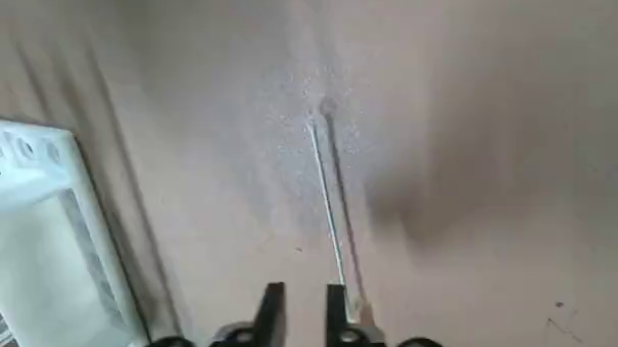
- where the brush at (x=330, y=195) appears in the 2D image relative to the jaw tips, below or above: Above
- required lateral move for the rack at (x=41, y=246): Left
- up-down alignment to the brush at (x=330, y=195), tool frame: Up 3.8 cm
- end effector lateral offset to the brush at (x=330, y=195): Right 0.9 cm
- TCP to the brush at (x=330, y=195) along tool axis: 2.6 cm
